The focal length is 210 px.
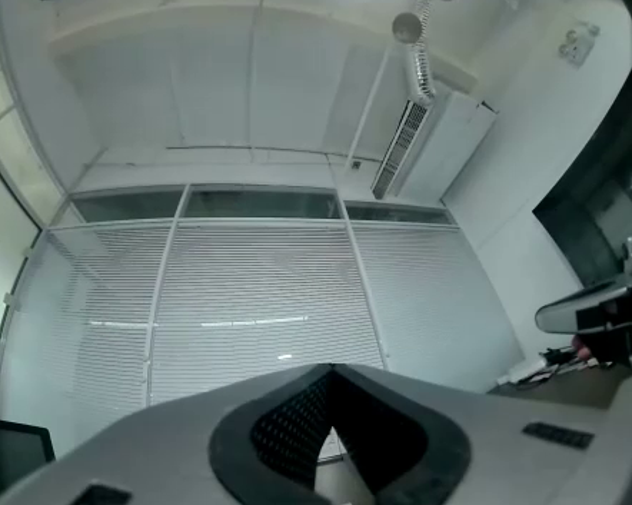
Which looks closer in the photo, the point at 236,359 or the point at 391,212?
the point at 236,359

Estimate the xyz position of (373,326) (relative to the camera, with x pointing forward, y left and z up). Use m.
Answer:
(1.248, -0.351, -0.457)

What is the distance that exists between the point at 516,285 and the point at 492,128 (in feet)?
4.739

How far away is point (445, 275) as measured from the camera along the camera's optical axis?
1.573 meters

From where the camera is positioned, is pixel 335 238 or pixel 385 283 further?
pixel 335 238

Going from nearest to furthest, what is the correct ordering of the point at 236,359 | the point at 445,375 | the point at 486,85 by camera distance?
the point at 236,359 < the point at 445,375 < the point at 486,85

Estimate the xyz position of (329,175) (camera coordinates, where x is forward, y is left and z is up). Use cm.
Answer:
(204.0, -12.7, 75.7)

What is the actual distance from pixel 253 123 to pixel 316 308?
1.814 m

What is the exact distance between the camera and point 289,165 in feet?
6.609

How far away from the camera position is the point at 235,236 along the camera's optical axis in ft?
4.725

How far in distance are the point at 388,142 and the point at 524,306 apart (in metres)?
2.139

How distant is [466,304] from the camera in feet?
4.732

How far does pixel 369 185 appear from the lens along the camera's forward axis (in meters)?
2.085

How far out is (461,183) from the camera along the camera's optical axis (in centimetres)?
194.6

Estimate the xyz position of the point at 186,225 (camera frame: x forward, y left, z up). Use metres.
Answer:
(1.413, 0.916, 0.194)

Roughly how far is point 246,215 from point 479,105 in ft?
6.639

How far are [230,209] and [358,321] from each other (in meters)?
1.238

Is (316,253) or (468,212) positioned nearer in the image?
(316,253)

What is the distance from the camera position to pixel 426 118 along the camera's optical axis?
4.457ft

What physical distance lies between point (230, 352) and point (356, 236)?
1.170 m

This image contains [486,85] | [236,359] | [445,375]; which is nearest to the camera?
[236,359]

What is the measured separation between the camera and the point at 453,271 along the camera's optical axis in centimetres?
161.9

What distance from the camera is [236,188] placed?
5.695ft
